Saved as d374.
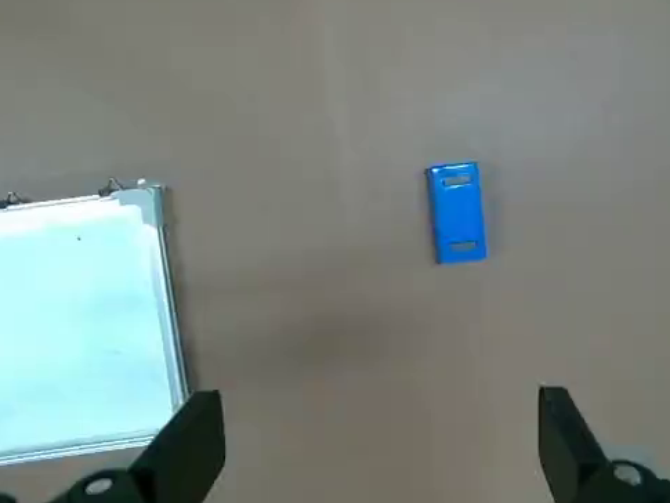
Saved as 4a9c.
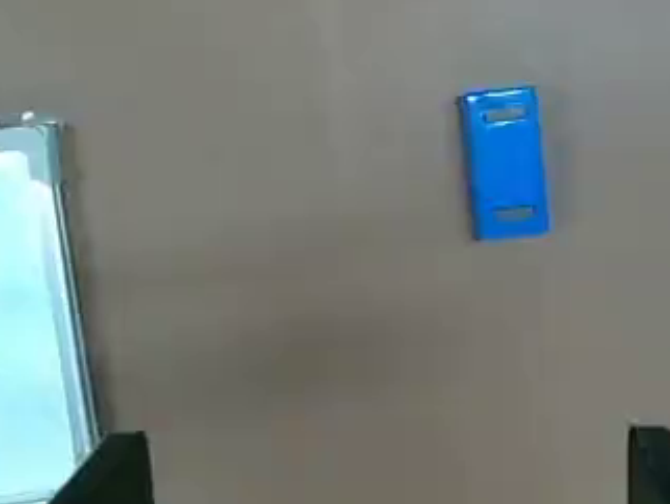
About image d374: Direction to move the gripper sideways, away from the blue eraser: left.
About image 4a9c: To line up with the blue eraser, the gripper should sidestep right.
